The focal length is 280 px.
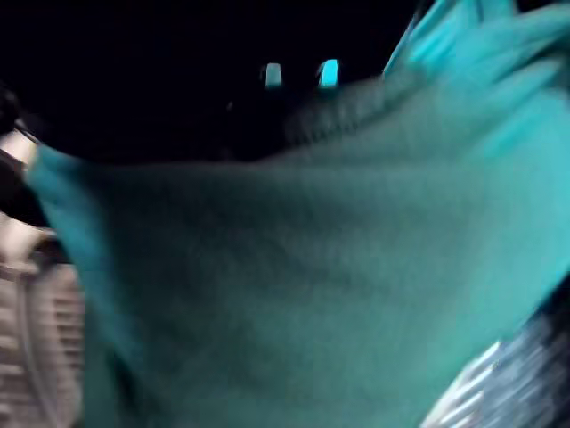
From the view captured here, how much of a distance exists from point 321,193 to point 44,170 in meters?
0.07

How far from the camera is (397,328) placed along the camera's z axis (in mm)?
67

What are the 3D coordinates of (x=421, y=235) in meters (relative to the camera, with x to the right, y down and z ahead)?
(0.037, 0.002, 0.069)

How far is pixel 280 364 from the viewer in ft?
0.20

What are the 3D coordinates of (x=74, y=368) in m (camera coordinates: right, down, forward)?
(-0.084, 0.060, 0.119)

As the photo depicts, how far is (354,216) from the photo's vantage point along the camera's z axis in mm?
68

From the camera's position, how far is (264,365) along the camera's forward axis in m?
0.06

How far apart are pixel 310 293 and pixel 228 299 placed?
19mm

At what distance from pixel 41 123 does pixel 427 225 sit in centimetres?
9.8

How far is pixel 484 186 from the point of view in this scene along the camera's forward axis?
7.1cm

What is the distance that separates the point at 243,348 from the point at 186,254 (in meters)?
0.03

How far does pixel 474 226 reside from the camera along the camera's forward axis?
0.07m

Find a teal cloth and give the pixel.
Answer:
(294, 294)

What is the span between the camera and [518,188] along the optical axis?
71 mm

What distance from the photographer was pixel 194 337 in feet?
0.20
